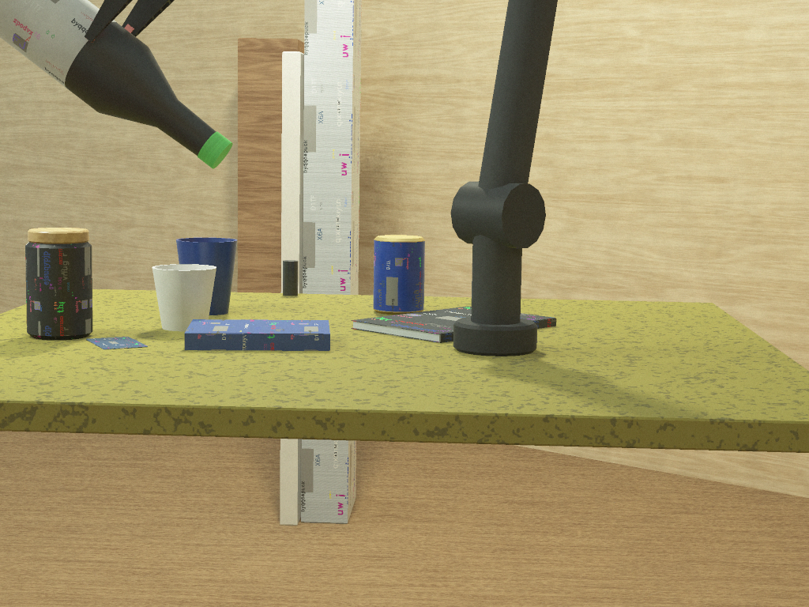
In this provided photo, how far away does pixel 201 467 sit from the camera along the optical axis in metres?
4.194

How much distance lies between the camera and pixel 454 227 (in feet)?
5.385

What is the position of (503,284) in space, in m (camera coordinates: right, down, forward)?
(0.118, -0.022, 1.617)

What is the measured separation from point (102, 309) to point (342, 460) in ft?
5.557

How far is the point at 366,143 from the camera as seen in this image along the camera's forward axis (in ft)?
15.861

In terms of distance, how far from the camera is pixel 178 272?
1.744m

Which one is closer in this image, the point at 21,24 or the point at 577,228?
the point at 21,24

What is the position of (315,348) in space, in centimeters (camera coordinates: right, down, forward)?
(-10.6, 5.3, 162.6)

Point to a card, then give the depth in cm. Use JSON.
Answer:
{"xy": [116, 343], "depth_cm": 165.3}

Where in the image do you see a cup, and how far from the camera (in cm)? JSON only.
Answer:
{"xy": [183, 293], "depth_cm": 175.2}

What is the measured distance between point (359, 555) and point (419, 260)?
1.555 m

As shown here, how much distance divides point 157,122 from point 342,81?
226.5cm

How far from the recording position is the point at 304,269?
3.531 m

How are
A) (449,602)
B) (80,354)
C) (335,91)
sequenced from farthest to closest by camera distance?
(335,91) → (449,602) → (80,354)

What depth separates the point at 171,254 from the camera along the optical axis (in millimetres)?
5497

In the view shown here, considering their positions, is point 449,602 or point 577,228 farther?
point 577,228

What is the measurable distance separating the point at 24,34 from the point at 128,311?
779 millimetres

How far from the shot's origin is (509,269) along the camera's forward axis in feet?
5.305

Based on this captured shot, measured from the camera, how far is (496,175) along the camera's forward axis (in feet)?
5.276
